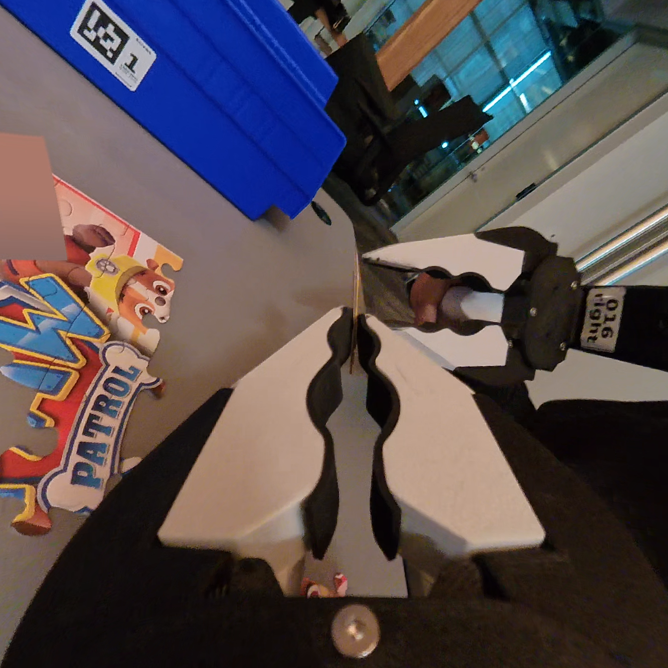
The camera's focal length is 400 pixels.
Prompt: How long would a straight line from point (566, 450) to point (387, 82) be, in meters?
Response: 2.658 meters

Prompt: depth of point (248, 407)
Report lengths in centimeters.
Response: 9.2 centimeters

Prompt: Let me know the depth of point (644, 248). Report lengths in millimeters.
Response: 2542 millimeters

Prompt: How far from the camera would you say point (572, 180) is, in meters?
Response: 2.656 meters

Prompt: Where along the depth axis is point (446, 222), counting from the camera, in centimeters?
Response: 367.5 centimeters

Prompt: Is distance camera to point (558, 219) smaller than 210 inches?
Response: yes

